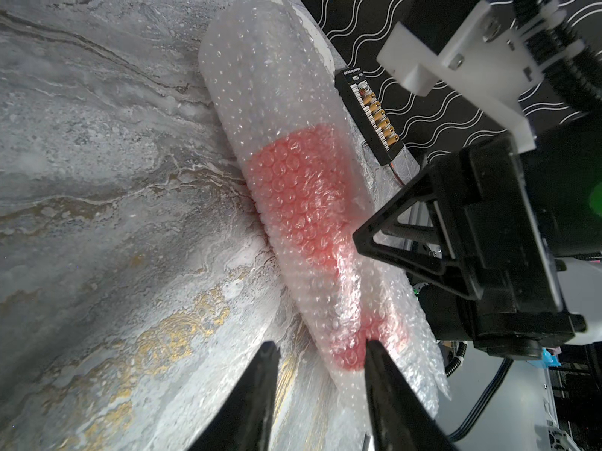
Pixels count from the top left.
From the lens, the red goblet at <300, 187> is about 7.0in away.
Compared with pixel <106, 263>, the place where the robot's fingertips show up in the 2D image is lower.
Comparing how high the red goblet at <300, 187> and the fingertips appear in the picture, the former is higher.
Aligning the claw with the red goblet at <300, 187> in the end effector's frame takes 0.7in left and 1.0in up.
